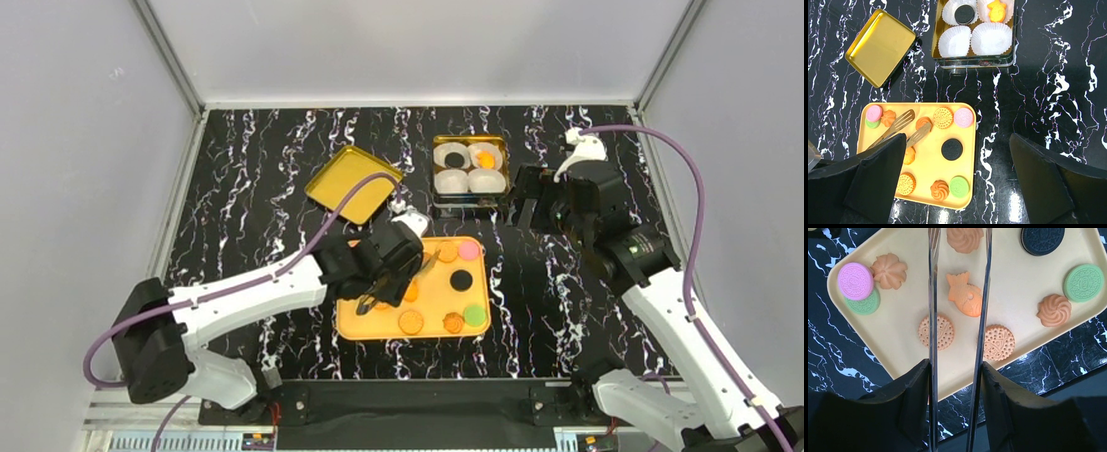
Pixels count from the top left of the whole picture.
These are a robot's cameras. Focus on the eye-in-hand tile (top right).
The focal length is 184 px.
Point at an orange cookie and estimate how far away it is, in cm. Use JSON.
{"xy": [997, 11], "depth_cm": 38.8}
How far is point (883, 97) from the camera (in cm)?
48.0
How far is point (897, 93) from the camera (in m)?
0.47
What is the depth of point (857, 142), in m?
0.49
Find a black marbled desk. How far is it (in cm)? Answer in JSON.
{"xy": [1051, 84], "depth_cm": 35.8}
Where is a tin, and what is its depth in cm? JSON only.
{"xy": [973, 62], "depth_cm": 38.4}
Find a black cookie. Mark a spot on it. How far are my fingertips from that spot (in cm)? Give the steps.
Where the fingertips would meet: pixel (957, 137), depth ~ 14.9 cm
Black cookie: pixel (962, 14), depth ~ 41.9 cm
Forward = object depth - fingertip depth = 41.9 - 14.9 = 27.0 cm
Right of the fingertips ~ 0.9 cm
Down from the fingertips ~ -25.0 cm
Straight-line distance = sqrt(forward**2 + right**2 + down**2) = sqrt(27.0**2 + 0.9**2 + (-25.0)**2) = 36.8 cm
